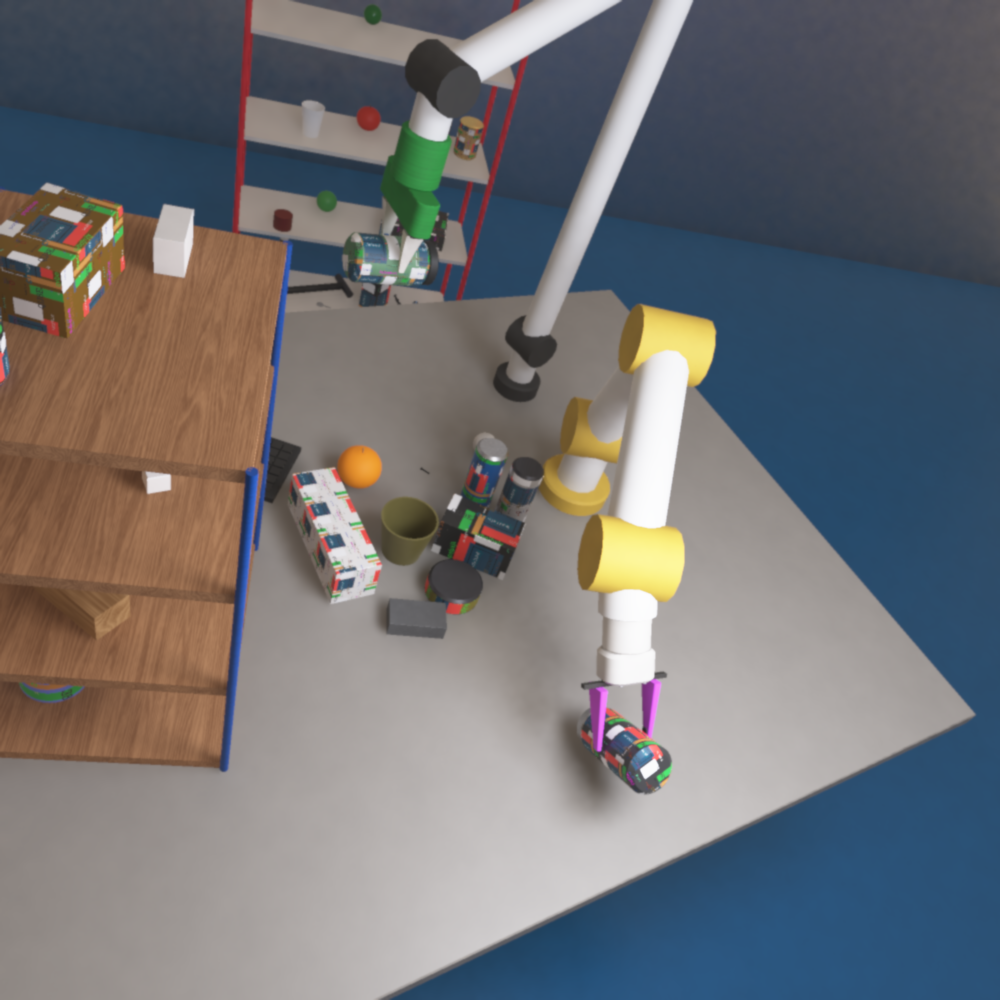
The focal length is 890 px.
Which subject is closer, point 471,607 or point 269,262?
point 269,262

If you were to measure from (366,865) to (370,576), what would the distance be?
400 mm

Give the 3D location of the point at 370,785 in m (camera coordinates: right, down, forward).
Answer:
(-0.164, 0.361, 1.129)

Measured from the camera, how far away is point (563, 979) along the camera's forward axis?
1800mm

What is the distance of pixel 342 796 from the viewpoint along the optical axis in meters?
1.11

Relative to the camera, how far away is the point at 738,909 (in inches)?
78.73

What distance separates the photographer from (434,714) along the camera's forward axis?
1.22 metres

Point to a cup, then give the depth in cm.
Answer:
(406, 524), 141.0 cm

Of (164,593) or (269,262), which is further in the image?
(269,262)

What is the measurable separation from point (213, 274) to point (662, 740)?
2.853 ft

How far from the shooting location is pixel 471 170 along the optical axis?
278.3 centimetres

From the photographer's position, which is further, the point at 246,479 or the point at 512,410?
the point at 512,410

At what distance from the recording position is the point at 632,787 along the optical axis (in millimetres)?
1095

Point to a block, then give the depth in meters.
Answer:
(416, 618), 1.290 meters

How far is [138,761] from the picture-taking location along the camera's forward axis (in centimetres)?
106.7

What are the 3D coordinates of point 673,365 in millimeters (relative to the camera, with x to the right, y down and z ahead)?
(233, -181, 1203)

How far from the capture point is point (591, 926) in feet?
6.19

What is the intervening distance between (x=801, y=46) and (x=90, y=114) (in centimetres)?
288.9

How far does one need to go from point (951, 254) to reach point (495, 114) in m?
2.52
